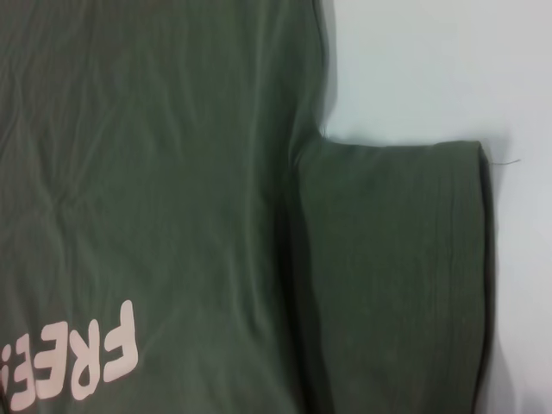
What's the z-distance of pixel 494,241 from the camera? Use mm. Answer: 213 mm
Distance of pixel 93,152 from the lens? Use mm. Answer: 416 mm
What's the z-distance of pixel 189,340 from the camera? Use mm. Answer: 298 mm
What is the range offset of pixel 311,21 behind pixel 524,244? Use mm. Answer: 97 mm
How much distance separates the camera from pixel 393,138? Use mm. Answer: 252 mm
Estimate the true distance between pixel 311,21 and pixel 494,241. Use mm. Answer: 166 mm
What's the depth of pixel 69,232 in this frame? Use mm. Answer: 408 mm
